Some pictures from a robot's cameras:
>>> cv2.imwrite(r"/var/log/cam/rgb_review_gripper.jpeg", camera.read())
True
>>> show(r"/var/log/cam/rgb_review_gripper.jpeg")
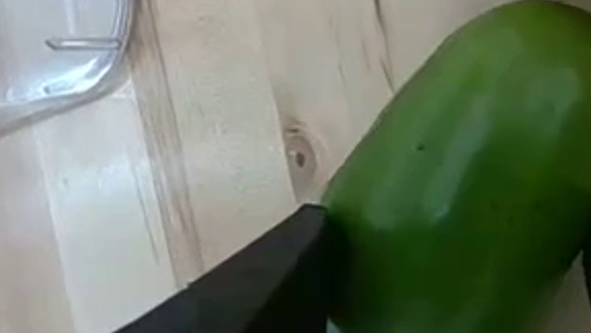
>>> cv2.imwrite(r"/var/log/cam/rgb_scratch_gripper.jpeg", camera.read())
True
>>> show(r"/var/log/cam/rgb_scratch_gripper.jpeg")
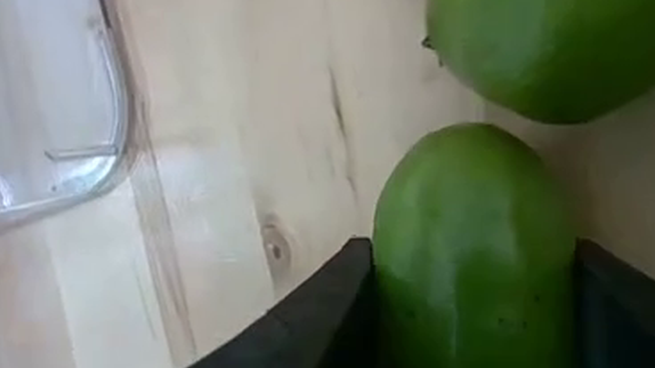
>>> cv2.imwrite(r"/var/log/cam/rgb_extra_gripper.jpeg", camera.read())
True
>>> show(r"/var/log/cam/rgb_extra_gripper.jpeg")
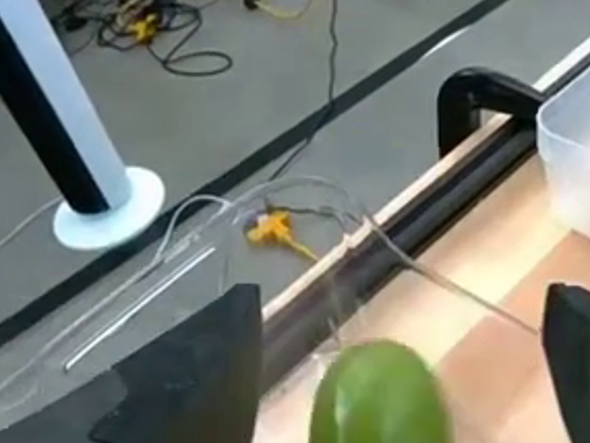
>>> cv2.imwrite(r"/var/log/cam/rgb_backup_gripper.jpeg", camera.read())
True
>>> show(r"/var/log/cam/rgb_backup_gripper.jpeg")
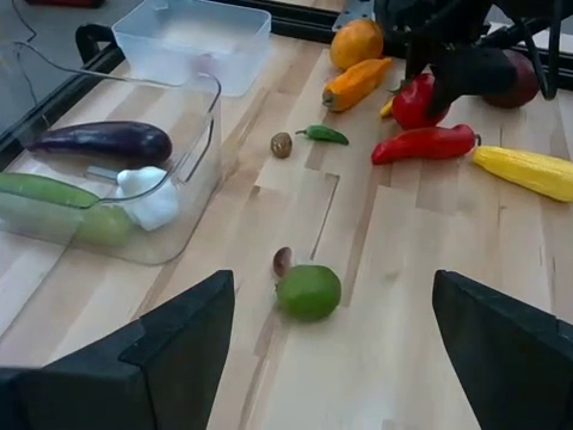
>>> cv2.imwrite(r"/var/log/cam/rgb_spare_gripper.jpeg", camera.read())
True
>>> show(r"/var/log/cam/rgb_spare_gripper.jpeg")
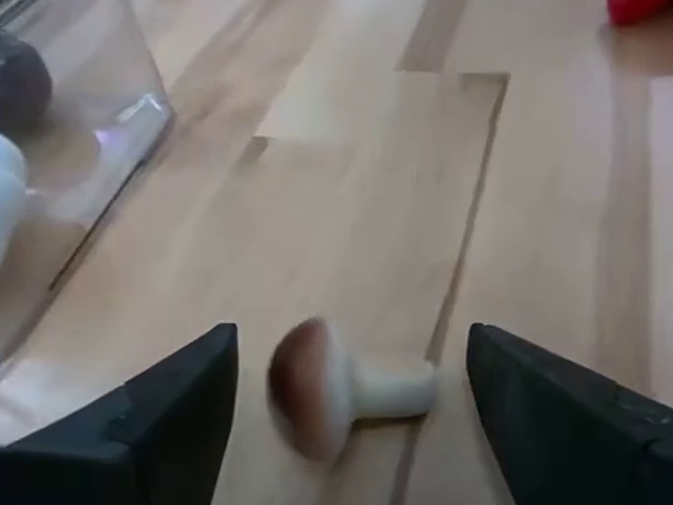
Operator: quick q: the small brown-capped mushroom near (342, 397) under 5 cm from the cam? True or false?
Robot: False
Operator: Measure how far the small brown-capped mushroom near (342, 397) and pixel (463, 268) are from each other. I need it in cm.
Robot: 5.6 cm
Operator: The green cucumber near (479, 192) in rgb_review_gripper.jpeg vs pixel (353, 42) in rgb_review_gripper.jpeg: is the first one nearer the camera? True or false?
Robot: True
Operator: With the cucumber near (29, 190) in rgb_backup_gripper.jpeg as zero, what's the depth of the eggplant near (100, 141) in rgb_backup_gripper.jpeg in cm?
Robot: 5.8 cm
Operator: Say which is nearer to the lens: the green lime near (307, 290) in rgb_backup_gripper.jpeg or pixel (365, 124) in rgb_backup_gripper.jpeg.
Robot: The green lime near (307, 290) in rgb_backup_gripper.jpeg
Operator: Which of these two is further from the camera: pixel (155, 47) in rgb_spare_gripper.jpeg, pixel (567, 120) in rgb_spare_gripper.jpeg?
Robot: Pixel (155, 47) in rgb_spare_gripper.jpeg
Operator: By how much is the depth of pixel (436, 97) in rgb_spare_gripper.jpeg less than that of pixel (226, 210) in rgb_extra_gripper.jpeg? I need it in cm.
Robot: 152.6 cm
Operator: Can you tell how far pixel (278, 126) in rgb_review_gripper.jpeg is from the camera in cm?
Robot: 15.7 cm
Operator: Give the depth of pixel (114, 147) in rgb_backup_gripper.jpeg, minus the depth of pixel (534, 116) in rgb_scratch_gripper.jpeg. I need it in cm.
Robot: 32.9 cm
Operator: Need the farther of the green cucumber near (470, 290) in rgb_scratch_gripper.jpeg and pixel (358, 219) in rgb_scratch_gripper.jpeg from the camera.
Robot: Pixel (358, 219) in rgb_scratch_gripper.jpeg
